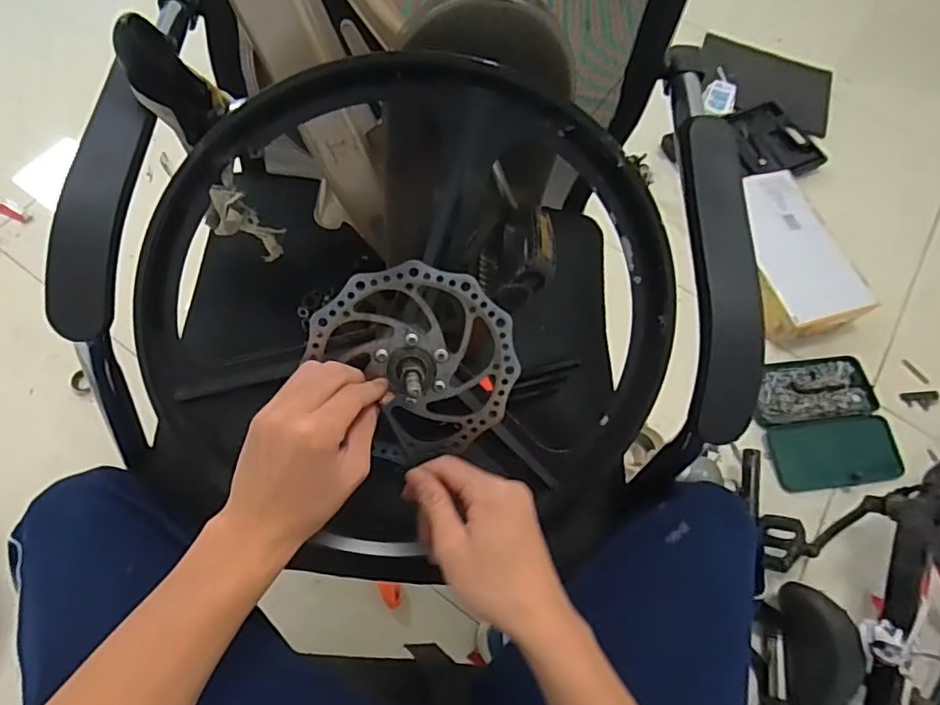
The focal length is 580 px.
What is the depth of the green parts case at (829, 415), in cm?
110.7
